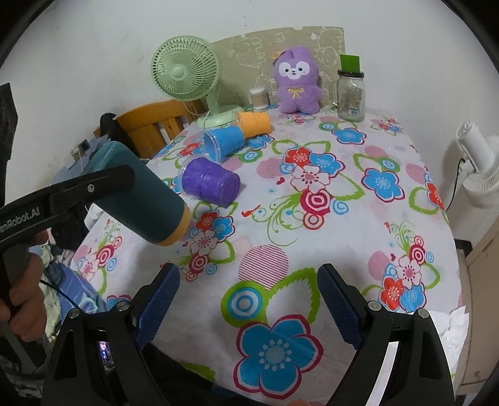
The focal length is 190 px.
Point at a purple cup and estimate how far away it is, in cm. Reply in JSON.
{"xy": [210, 180], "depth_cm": 26.6}
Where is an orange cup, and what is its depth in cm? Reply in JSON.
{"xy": [254, 122], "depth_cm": 40.4}
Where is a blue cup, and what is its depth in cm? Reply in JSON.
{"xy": [223, 142], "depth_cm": 36.4}
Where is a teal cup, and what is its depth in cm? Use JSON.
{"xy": [147, 199], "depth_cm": 13.9}
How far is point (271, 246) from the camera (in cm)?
23.6
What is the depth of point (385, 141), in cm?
33.8
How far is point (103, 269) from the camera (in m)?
0.27
